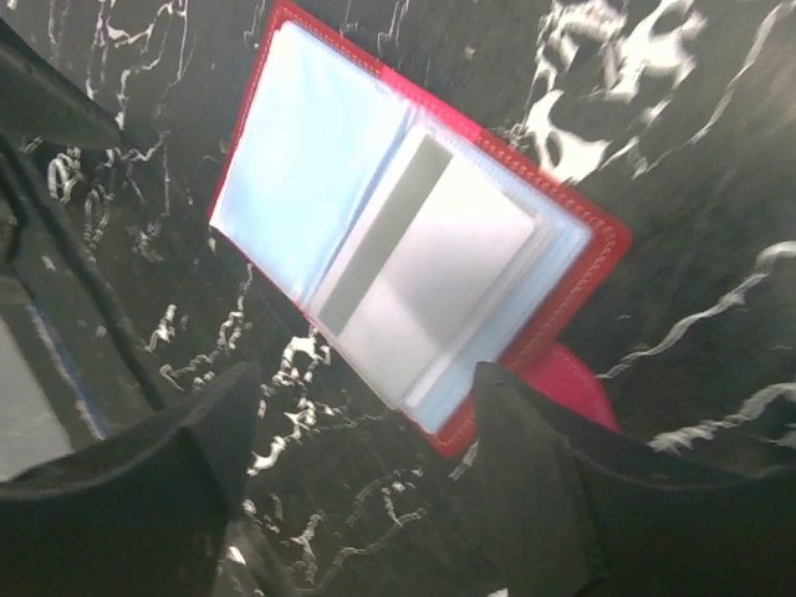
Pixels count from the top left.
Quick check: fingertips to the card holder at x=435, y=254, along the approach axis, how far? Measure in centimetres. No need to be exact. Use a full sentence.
The remaining forward travel before the fingers are even with the card holder at x=435, y=254 is 5 centimeters.
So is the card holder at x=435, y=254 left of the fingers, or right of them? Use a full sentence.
Aligning the TCP with the card holder at x=435, y=254 requires a shift to the right.
